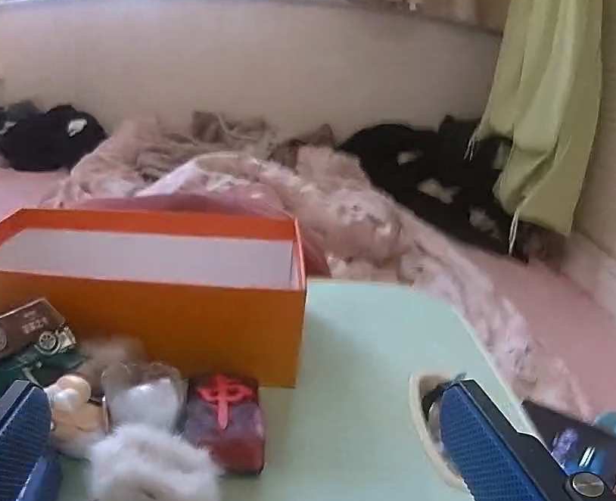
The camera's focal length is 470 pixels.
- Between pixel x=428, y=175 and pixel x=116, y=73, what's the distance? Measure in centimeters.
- 108.9 cm or so.
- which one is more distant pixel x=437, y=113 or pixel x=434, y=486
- That's pixel x=437, y=113.
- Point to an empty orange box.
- x=131, y=293
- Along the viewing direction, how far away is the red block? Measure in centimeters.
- Approximately 20.7 cm.
